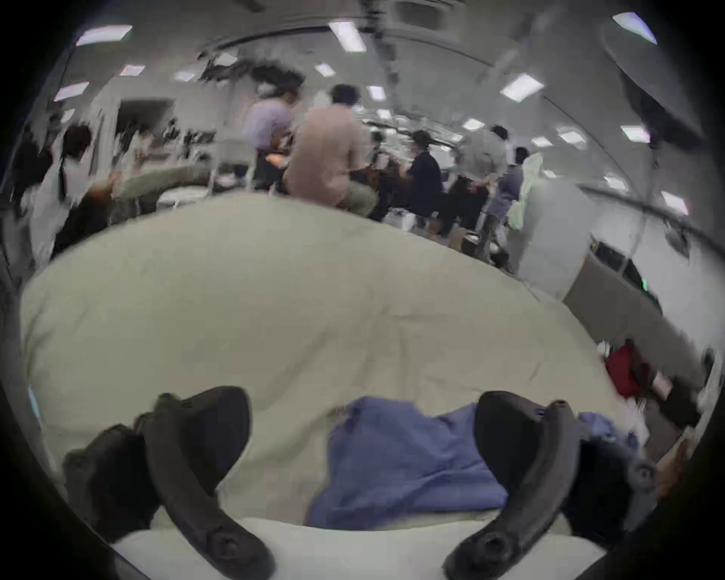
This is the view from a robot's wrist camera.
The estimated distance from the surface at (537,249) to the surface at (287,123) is 134 inches.
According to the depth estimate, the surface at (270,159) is 51 inches from the camera.
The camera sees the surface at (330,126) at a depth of 41 inches.
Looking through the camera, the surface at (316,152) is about 44 inches away.
